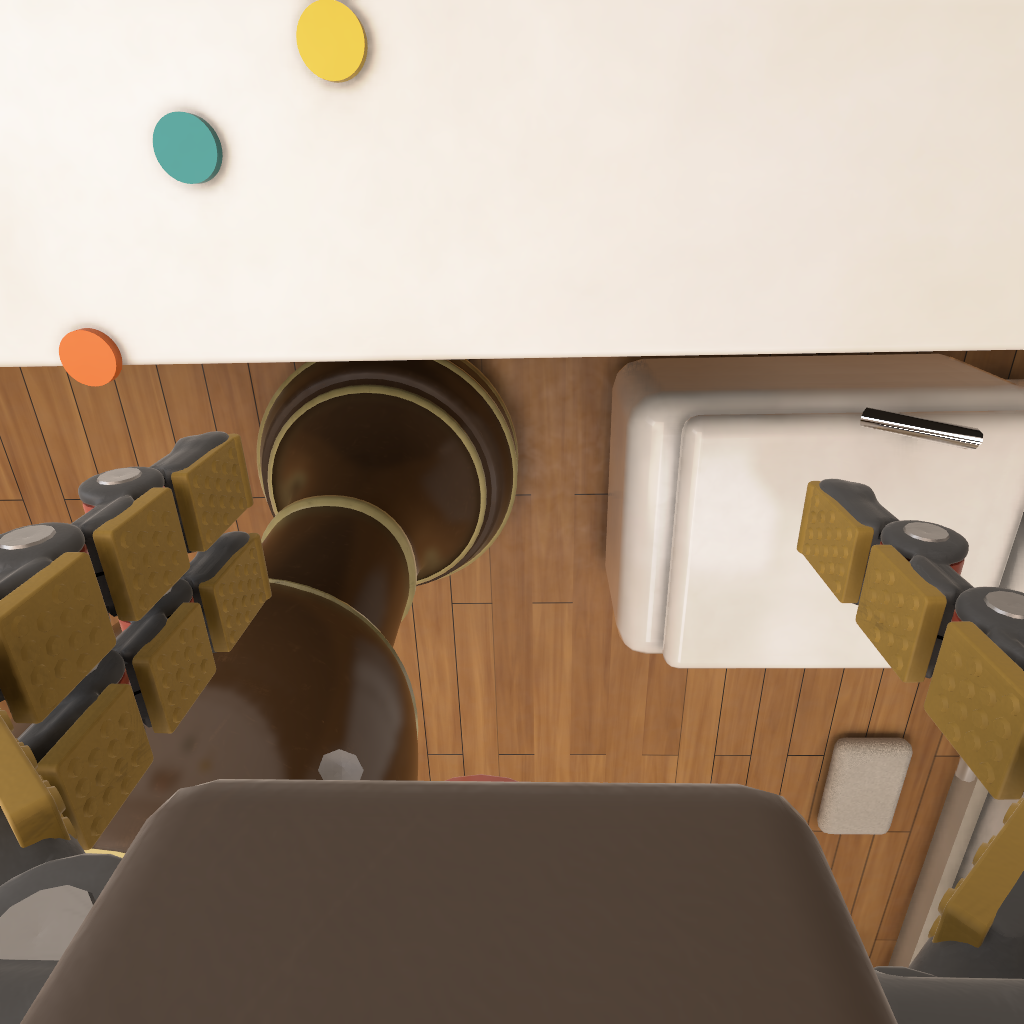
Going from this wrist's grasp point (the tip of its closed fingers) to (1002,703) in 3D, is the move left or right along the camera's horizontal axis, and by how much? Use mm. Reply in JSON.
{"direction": "right", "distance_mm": 65}

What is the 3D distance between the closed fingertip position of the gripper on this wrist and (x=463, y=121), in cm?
45.2

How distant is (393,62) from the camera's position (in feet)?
1.63

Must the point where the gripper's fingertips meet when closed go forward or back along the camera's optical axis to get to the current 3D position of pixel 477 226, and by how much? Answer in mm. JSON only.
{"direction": "forward", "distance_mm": 375}

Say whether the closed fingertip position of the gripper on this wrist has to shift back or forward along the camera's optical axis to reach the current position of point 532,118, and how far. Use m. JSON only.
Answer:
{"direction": "forward", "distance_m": 0.341}

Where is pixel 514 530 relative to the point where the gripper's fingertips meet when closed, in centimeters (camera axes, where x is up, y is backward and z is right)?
(-4.3, -145.8, 0.3)

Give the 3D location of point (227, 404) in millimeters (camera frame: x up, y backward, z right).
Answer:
(236, -1512, -624)

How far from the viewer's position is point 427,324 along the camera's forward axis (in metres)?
0.58

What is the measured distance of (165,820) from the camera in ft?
0.10

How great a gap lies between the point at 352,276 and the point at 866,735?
1881 millimetres

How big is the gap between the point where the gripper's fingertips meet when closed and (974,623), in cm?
9.4

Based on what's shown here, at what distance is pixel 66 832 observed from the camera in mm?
66

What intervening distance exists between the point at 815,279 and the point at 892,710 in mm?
1650

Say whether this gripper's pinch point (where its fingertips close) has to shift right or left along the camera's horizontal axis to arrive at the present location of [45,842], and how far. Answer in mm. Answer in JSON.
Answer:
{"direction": "left", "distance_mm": 47}

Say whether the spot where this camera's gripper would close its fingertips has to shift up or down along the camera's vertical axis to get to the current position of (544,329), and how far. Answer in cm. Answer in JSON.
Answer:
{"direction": "up", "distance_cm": 15.3}

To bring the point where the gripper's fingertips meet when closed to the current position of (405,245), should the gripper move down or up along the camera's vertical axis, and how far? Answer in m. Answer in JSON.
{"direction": "up", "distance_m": 0.214}

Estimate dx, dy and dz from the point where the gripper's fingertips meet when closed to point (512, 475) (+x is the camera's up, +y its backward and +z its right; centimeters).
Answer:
(7.6, -126.1, -0.2)

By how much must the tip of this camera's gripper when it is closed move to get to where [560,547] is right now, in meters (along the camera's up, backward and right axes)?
(-0.084, -1.475, 0.112)

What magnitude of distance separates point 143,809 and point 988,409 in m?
1.27

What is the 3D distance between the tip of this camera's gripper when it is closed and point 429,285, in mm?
442
